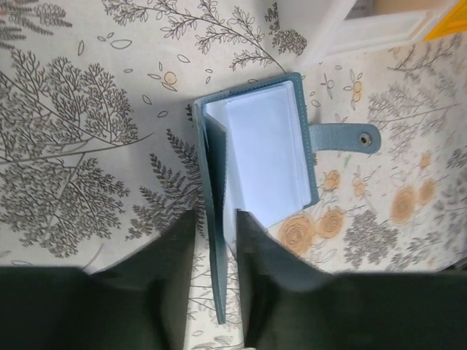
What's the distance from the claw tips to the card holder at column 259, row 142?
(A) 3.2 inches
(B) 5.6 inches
(A) 3.2 inches
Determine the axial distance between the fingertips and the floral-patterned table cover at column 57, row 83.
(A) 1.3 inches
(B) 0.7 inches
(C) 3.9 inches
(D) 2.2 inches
(D) 2.2 inches
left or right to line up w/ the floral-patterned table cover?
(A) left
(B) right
(A) left
